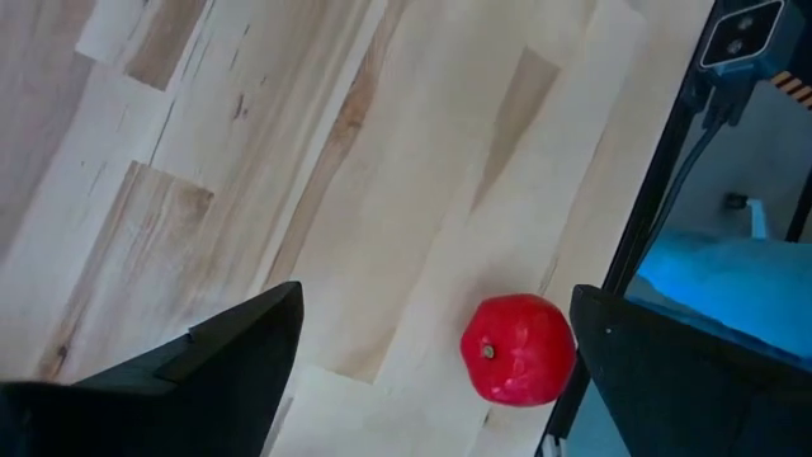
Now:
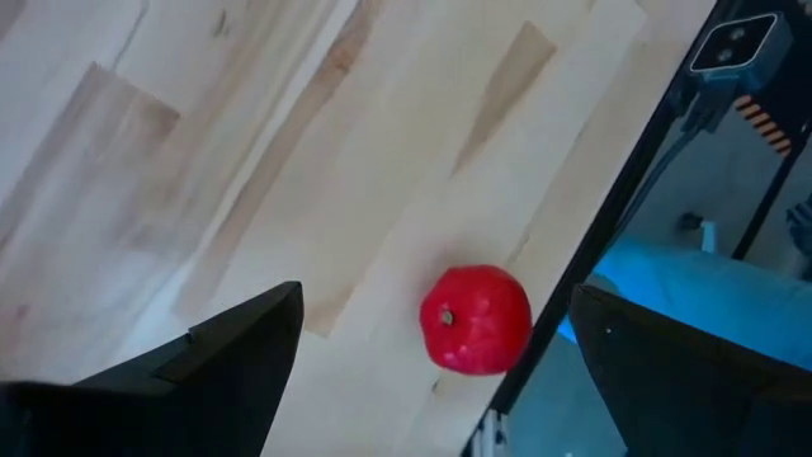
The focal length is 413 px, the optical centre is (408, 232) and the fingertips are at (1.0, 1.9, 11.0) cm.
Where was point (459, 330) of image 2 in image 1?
[502, 363]
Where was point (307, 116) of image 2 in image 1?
[329, 174]
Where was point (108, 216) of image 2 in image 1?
[159, 297]
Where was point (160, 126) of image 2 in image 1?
[196, 207]
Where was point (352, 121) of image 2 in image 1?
[370, 171]
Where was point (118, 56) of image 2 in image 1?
[153, 151]
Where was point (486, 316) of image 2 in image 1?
[527, 347]
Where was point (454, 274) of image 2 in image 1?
[490, 306]
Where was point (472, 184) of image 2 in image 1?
[495, 214]
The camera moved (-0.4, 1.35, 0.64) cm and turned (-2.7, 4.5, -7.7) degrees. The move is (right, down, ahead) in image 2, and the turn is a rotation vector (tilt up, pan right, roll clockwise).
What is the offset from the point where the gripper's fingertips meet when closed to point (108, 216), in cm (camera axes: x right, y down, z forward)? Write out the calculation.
Same point in image 1: (159, 297)
Lens distortion: small
With the camera's turn undone = (159, 297) rotated by (2.7, -4.5, 7.7) degrees = (108, 242)
Shift in y = 242 - 216 = 26 px
Pixels from centre = 242 - 232 = 10 px
Depth = (focal length * move down - pixels from centre * move ahead) / shift = (413 * 1.35 - 10 * 0.64) / 26 = (557.55 - 6.4) / 26 = 551.15 / 26 = 21.2 cm
Right of the camera ≈ -15.6 cm
Down from the camera ≈ -0.8 cm
Offset = (right, down, depth) - fingertips = (-15.6, -0.8, 21.2) - (1.0, 1.9, 11.0) = (-16.6, -2.7, 10.2) cm
If I closed now, would that point be between the fingertips? no
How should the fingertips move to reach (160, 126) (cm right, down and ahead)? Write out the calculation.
Same point in image 1: (196, 207)
Lens distortion: small
With the camera's turn undone = (196, 207) rotated by (2.7, -4.5, 7.7) degrees = (159, 154)
Shift in y = 154 - 126 = 28 px
Pixels from centre = 154 - 232 = -78 px
Depth = (focal length * move down - pixels from centre * move ahead) / shift = (413 * 1.35 - (-78) * 0.64) / 28 = (557.55 - (-49.92)) / 28 = 607.47 / 28 = 21.7 cm
Right of the camera ≈ -13.2 cm
Down from the camera ≈ -5.6 cm
Offset = (right, down, depth) - fingertips = (-13.2, -5.6, 21.7) - (1.0, 1.9, 11.0) = (-14.2, -7.5, 10.7) cm
If I closed now, would that point be between the fingertips? no
